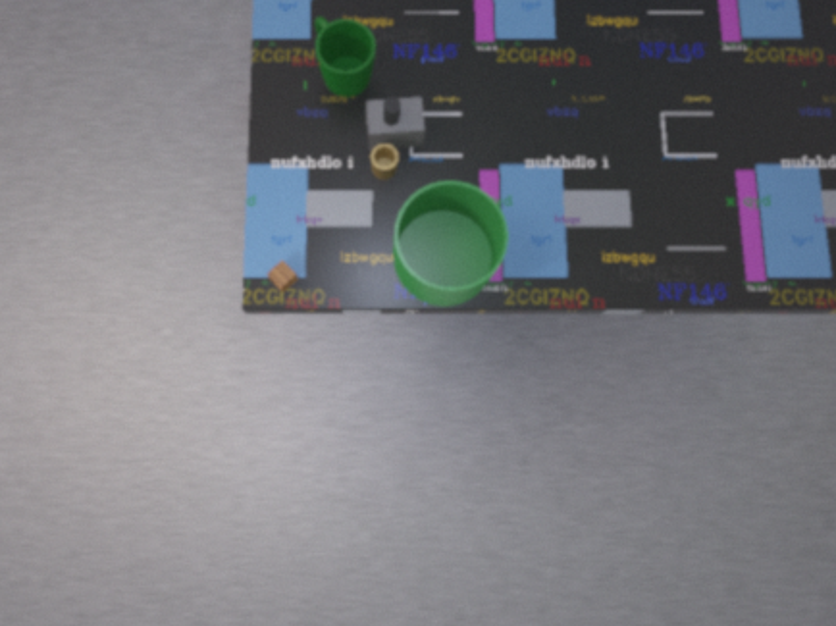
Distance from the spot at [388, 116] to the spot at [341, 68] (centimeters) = 13.5 cm
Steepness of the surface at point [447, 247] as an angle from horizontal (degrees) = 0°
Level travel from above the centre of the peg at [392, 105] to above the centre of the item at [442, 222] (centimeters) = 17.5 cm
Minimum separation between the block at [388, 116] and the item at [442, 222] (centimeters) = 8.6 cm
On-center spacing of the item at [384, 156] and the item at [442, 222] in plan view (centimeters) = 13.7 cm
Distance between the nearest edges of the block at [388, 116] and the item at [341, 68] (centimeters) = 2.9 cm
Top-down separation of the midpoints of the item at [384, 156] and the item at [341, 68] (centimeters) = 13.7 cm
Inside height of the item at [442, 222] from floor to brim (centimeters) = 9.0 cm
